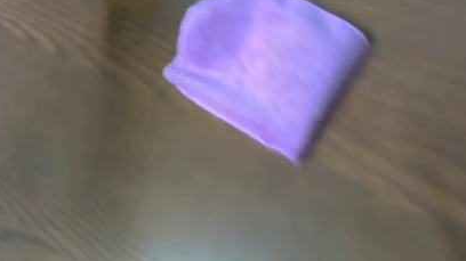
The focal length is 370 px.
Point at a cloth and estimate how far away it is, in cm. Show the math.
Position in the image: (271, 52)
Edges: (186, 12), (334, 100)
Apparent size = √((334 − 186)² + (100 − 12)²) = 172 px
Real size ≈ 15.3 cm
Depth = focal length × real size / apparent size = 370 × 15.3 / 172 = 32.9 cm
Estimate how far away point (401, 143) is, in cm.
30.7
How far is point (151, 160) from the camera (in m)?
0.362
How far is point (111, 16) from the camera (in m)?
0.438
